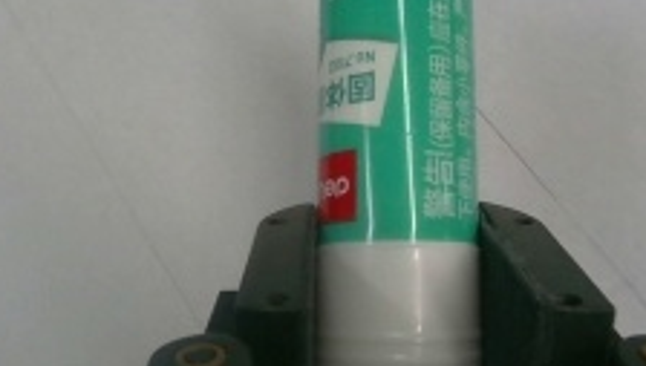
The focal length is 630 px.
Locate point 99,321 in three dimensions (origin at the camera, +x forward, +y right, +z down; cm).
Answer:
(16.1, -5.7, 3.6)

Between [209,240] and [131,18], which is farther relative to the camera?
[131,18]

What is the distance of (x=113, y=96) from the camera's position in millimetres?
183

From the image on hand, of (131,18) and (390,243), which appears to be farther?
(131,18)

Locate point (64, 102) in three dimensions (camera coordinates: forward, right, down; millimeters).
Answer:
(184, -74, -23)

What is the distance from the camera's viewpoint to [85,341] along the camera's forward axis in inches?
6.27

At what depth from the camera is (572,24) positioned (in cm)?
17.4

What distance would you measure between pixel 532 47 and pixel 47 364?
0.153 metres

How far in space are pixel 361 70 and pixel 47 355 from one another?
125 millimetres

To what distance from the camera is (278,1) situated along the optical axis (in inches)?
7.39

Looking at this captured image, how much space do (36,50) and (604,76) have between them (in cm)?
16.3

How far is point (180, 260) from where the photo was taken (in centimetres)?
16.4

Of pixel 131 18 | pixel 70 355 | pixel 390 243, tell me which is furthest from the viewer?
pixel 131 18

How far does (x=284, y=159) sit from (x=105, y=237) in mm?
52

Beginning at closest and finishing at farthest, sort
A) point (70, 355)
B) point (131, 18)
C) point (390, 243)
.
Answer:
point (390, 243) → point (70, 355) → point (131, 18)

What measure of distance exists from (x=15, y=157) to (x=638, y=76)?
6.81 inches

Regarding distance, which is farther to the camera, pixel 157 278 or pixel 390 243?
pixel 157 278

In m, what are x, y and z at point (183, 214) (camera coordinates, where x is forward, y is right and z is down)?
(0.168, -0.037, 0.009)

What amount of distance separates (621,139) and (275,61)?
0.315 ft

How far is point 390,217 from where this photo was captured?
7.4 cm

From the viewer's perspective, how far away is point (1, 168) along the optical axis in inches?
7.04

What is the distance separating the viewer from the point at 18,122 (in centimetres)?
18.4

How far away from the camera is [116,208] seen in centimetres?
17.1
